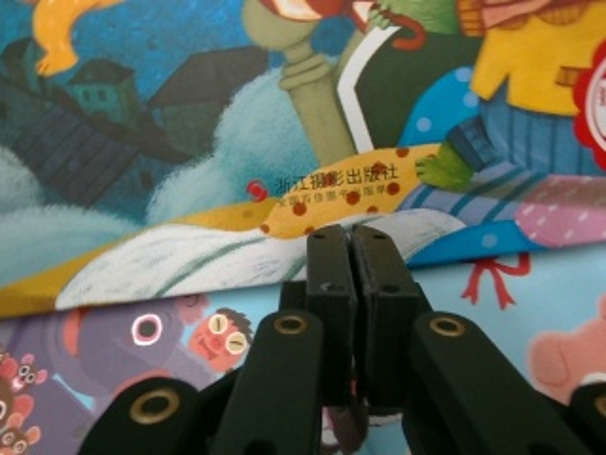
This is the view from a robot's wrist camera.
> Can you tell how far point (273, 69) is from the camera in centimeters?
11.8 centimeters from the camera.
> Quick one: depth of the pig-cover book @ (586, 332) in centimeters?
Depth: 10.2 centimeters.
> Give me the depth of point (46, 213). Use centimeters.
Looks like 11.0 centimeters.
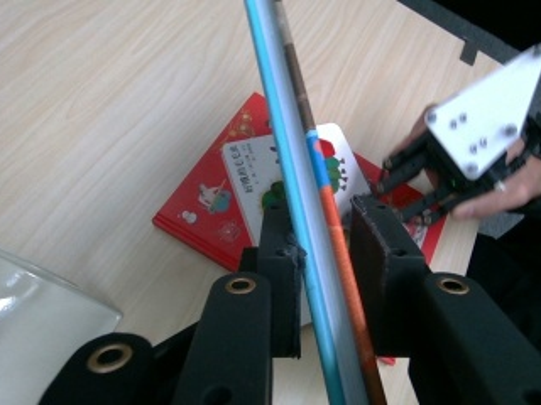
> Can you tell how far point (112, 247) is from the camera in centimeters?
32.0 centimeters from the camera.
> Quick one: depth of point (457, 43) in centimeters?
Depth: 50.4 centimeters.
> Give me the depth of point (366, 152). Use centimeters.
Looks like 40.6 centimeters.
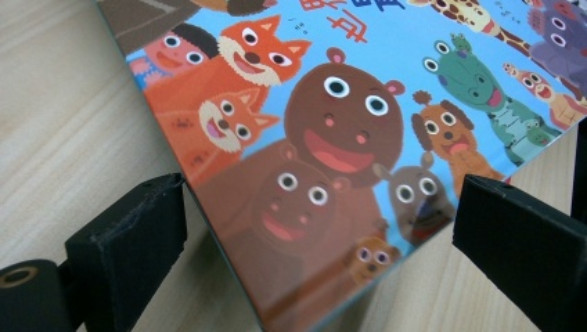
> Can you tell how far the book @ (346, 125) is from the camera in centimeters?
9.8 centimeters from the camera.
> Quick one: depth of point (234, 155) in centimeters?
Depth: 8.6 centimeters.
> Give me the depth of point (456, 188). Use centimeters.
Looks like 9.8 centimeters.
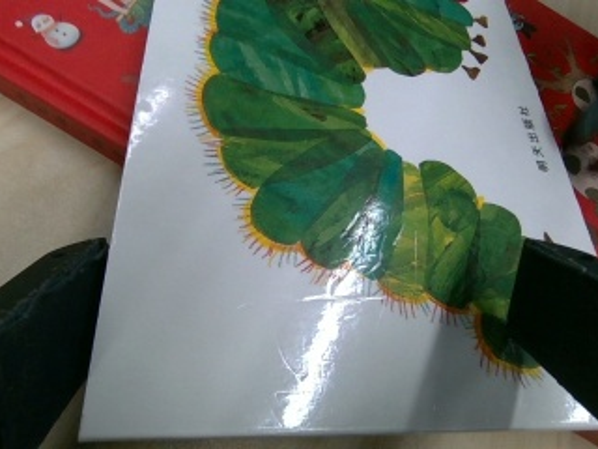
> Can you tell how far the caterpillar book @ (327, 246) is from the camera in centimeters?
8.6 centimeters from the camera.
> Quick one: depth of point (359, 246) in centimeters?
Depth: 8.8 centimeters.
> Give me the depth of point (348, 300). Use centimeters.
Looks like 8.3 centimeters.
